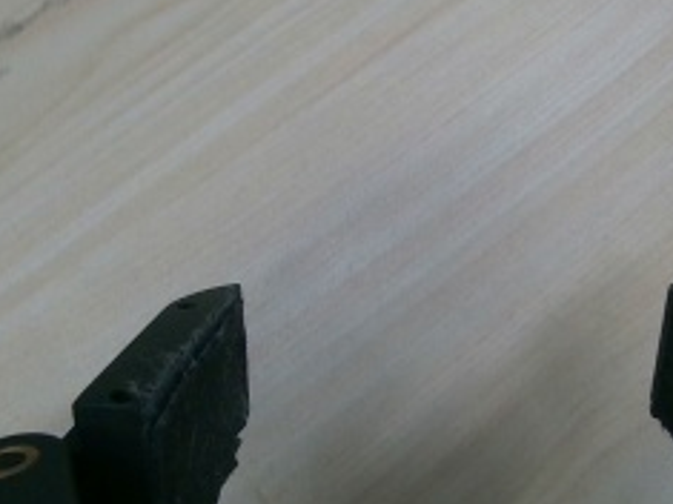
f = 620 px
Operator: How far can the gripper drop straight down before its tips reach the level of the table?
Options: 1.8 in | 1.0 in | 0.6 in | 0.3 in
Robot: 1.0 in
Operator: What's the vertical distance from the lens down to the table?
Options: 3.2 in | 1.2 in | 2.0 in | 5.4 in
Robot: 5.4 in
